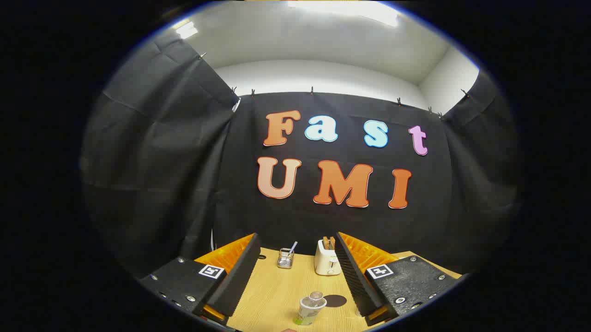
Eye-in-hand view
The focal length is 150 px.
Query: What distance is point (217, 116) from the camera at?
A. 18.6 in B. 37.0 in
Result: B. 37.0 in
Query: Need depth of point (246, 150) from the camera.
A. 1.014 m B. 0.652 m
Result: A. 1.014 m
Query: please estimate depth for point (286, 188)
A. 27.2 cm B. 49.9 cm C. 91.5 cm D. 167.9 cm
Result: C. 91.5 cm
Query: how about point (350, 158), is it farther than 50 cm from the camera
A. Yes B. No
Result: A. Yes
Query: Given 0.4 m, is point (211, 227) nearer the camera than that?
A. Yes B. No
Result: B. No
